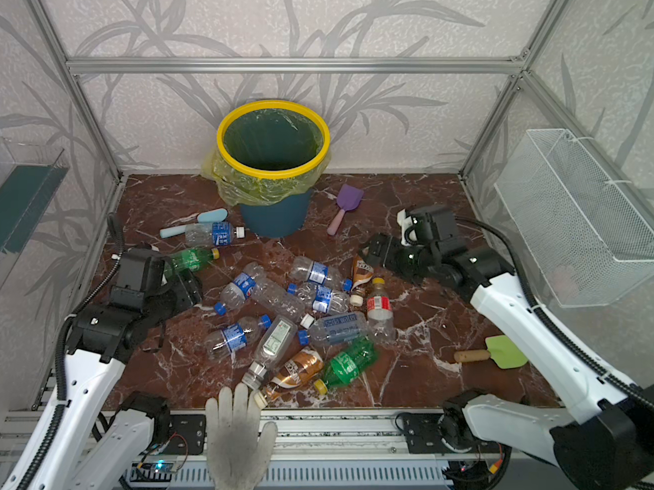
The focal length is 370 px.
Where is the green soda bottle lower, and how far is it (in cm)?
(344, 369), 78.2 cm
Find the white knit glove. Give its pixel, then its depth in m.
(234, 429), 0.755 m
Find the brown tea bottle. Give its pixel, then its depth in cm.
(306, 366), 79.0 cm
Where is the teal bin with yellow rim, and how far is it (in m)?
(270, 153), 1.075 m
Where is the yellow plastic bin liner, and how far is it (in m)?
(239, 189), 0.879 m
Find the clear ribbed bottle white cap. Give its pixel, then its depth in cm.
(271, 296), 88.0 cm
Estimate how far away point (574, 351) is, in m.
0.438
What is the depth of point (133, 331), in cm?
48.8
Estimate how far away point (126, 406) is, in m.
0.652
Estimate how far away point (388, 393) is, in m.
0.808
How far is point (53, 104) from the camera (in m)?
0.957
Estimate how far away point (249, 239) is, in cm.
106.7
